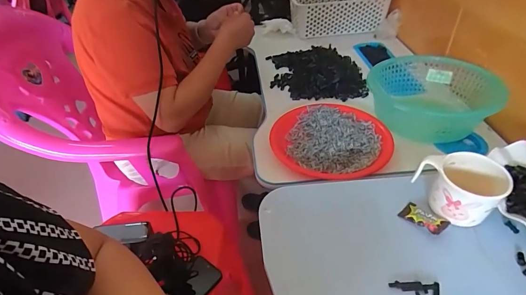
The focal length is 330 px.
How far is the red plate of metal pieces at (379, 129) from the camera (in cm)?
66.3
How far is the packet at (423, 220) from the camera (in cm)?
43.8
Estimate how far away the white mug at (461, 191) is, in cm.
43.8
